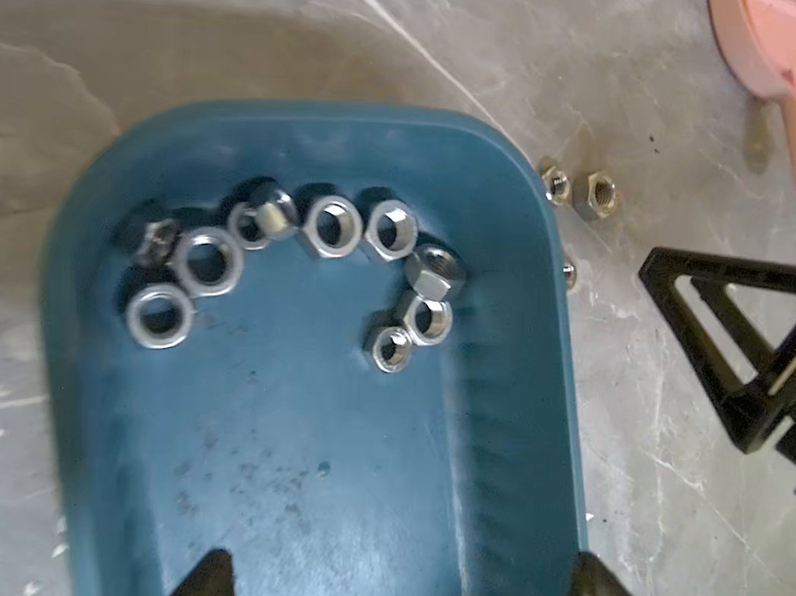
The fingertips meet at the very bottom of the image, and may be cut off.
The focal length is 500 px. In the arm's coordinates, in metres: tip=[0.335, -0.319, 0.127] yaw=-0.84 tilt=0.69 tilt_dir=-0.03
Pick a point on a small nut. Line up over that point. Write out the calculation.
Small nut: at (421, 315)
Spot straight below the gripper: (245, 437)
Gap right in the image ≈ 0.080 m
Gap up in the image ≈ 0.044 m
Image right, in the arm's axes = (cos(yaw), sin(yaw)) = (cos(-0.84), sin(-0.84)) = (0.667, -0.745)
Image up, in the arm's axes = (-sin(yaw), cos(yaw)) = (0.745, 0.667)
Move = gap right × image right + gap up × image up = 0.080 × (0.667, -0.745) + 0.044 × (0.745, 0.667) = (0.086, -0.030) m
Goal = tip + move = (0.335, -0.319) + (0.086, -0.030) = (0.421, -0.349) m
Distance to move = √(0.086² + (-0.030)²) = 0.091 m
Lined up before moving (within 0.02 m)? 0.091 ≥ 0.02, so no
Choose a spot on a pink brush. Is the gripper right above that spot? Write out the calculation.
Pink brush: at (773, 1)
Spot straight below the gripper: (245, 437)
Gap right in the image ≈ 0.356 m
Gap up in the image ≈ 0.243 m
Image right, in the arm's axes = (cos(yaw), sin(yaw)) = (cos(-0.84), sin(-0.84)) = (0.667, -0.745)
Image up, in the arm's axes = (-sin(yaw), cos(yaw)) = (0.745, 0.667)
Move = gap right × image right + gap up × image up = 0.356 × (0.667, -0.745) + 0.243 × (0.745, 0.667) = (0.418, -0.103) m
Goal = tip + move = (0.335, -0.319) + (0.418, -0.103) = (0.753, -0.422) m
Distance to move = √(0.418² + (-0.103)²) = 0.431 m
Lined up (within 0.02 m)? 0.431 ≥ 0.02, so no
